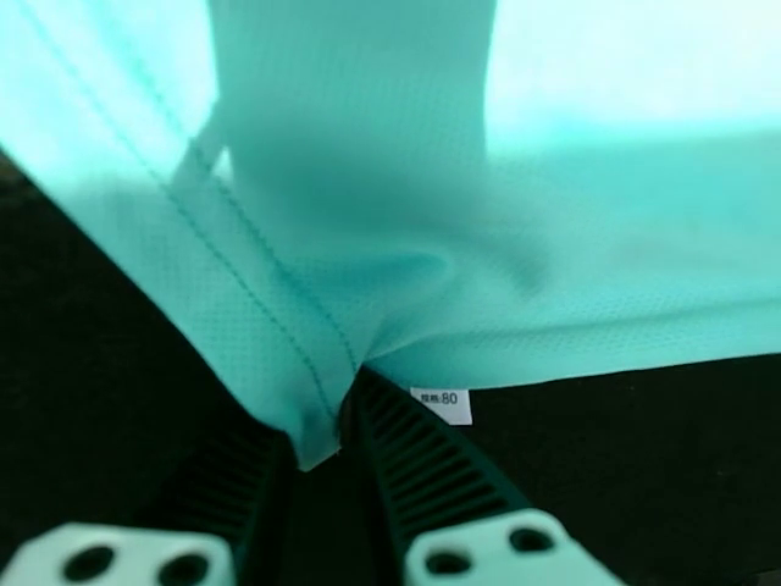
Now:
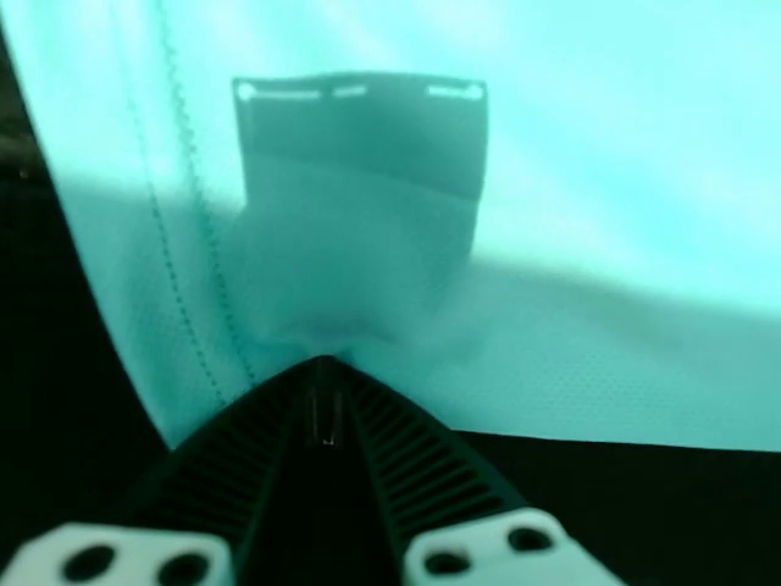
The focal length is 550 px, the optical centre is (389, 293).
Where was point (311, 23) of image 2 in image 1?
out of view
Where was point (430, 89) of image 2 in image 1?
out of view
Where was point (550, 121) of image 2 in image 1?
out of view
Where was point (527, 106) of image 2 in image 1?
out of view
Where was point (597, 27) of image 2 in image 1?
out of view
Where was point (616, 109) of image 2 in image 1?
out of view
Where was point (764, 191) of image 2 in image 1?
out of view
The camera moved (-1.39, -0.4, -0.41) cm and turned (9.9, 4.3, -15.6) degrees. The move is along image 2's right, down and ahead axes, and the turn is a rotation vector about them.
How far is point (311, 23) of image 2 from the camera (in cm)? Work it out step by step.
Same point in image 1: out of view, so can't triangulate
Estimated depth ≈ 9.8 cm
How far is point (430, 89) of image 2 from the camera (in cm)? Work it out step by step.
Same point in image 1: out of view, so can't triangulate
Estimated depth ≈ 10.4 cm
